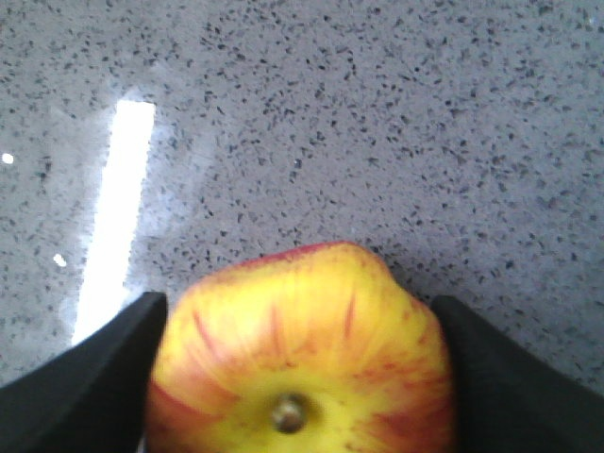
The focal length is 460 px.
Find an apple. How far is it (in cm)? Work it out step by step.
Position in the image: (298, 349)
Edges: (159, 347), (445, 347)
Apparent size = 445 − 159 = 286 px
Real size ≈ 5.7 cm
Distance = focal length × real size ÷ apparent size = 460 × 5.7 ÷ 286 = 9.2 cm
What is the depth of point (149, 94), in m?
0.162
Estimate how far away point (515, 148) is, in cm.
14.9
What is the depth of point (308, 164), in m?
0.154
